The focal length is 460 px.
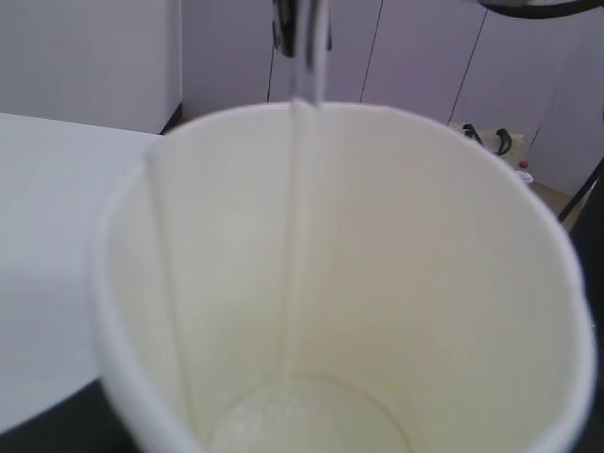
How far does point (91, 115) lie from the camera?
3.275 ft

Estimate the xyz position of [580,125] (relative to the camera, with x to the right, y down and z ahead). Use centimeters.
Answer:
(113.3, -34.6, 190.5)

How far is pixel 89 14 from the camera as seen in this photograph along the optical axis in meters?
0.909

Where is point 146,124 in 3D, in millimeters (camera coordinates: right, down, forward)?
(-457, -256, 1371)

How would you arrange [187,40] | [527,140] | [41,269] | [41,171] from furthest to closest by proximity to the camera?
1. [527,140]
2. [187,40]
3. [41,171]
4. [41,269]

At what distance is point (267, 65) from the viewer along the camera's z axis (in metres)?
1.683

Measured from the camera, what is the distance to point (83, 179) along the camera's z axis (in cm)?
37.3

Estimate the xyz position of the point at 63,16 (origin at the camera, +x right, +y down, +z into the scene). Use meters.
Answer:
(-0.418, -0.341, 0.821)

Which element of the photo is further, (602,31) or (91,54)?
(602,31)

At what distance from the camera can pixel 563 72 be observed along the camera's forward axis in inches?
73.85

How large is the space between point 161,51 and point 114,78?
1.104ft

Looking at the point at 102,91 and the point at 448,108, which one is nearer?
the point at 102,91

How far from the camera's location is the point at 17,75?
725 mm

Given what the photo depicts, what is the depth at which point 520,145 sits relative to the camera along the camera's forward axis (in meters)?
2.034

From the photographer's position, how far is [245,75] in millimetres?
1697

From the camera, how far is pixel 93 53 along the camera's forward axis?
0.956 metres

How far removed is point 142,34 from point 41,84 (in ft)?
1.564

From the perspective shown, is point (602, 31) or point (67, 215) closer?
point (67, 215)

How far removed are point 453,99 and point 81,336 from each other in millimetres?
1879

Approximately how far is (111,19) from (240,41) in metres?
0.668

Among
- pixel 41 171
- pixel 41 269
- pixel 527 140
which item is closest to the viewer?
pixel 41 269

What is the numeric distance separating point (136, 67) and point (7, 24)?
528 millimetres

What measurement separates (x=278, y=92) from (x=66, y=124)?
1.350 m
